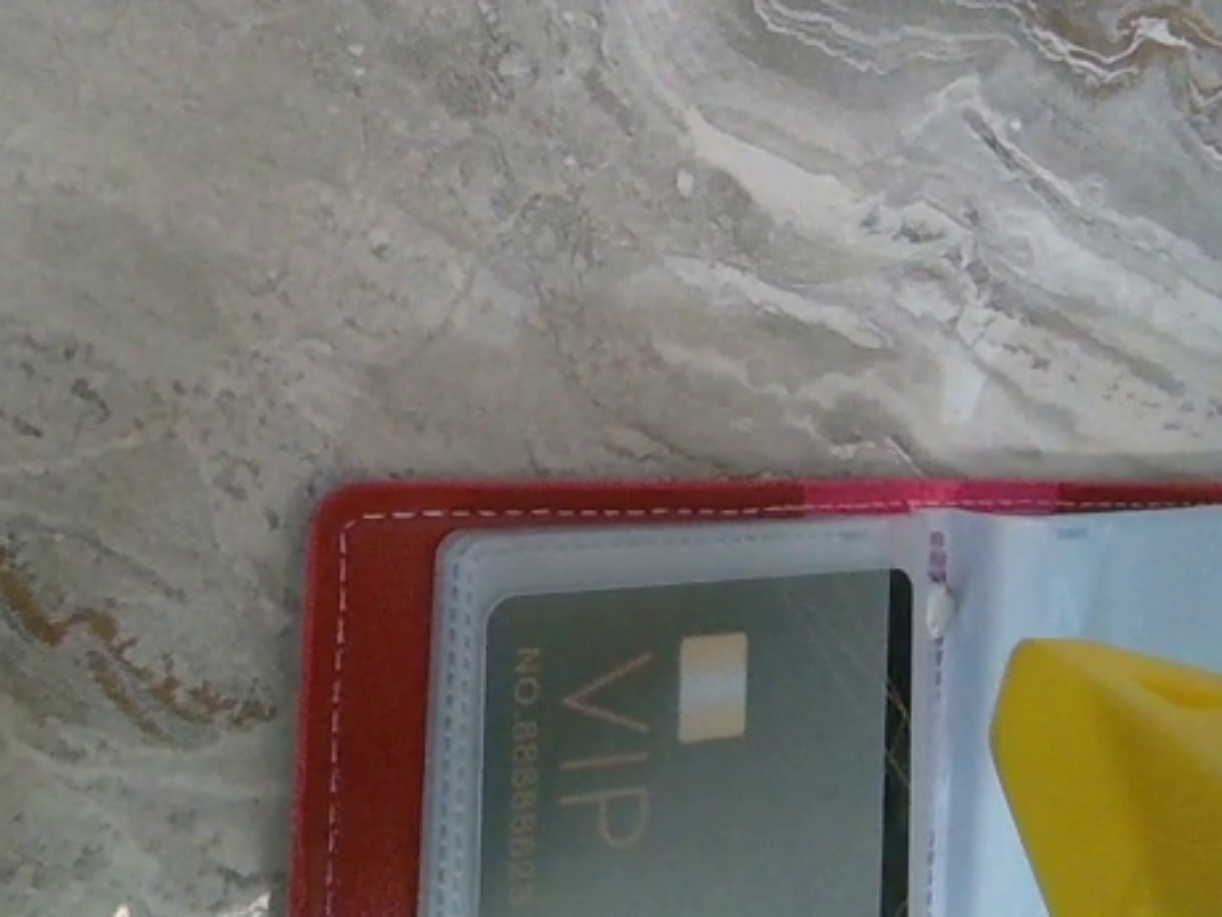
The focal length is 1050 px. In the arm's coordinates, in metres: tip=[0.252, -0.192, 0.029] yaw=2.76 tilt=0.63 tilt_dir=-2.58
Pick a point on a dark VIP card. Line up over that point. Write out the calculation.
Dark VIP card: at (713, 758)
Going straight down, the gripper lands at: (424, 661)
Offset right in the picture ≈ 0.034 m
Offset up in the picture ≈ -0.014 m
Picture right, in the arm's axes = (cos(yaw), sin(yaw)) = (cos(2.76), sin(2.76)) = (-0.928, 0.372)
Picture up, in the arm's axes = (-sin(yaw), cos(yaw)) = (-0.372, -0.928)
Move = offset right × picture right + offset up × picture up = 0.034 × (-0.928, 0.372) + (-0.014) × (-0.372, -0.928) = (-0.026, 0.026) m
New position = tip + move = (0.252, -0.192) + (-0.026, 0.026) = (0.226, -0.166) m
Length of the move = √((-0.026)² + 0.026²) = 0.037 m
Lined up before the move (within 0.02 m)? 0.037 ≥ 0.02, so no
